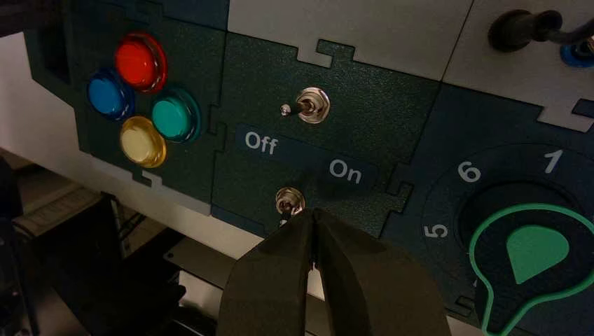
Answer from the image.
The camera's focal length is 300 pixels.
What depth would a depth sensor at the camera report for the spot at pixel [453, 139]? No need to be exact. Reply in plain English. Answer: The spot at pixel [453, 139] appears at a camera distance of 12 cm.
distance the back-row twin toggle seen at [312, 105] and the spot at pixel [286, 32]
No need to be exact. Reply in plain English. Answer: The estimated distance from the spot at pixel [286, 32] to the back-row twin toggle seen at [312, 105] is 3 cm.
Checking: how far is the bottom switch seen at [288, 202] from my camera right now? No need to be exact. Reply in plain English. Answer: The z-distance from the camera to the bottom switch seen at [288, 202] is 16 cm.
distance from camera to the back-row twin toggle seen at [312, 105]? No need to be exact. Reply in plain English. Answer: The back-row twin toggle seen at [312, 105] lies at roughly 13 cm from the camera.
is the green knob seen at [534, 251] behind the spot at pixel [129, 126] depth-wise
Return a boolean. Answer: False
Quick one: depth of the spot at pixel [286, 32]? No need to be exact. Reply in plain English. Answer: In this image, the depth of the spot at pixel [286, 32] is roughly 13 cm.
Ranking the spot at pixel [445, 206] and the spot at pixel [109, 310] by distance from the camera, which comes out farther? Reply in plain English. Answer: Of the spot at pixel [445, 206] and the spot at pixel [109, 310], the one farther from the camera is the spot at pixel [109, 310].
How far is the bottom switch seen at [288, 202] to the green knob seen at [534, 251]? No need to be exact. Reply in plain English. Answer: The distance from the bottom switch seen at [288, 202] to the green knob seen at [534, 251] is 11 cm.
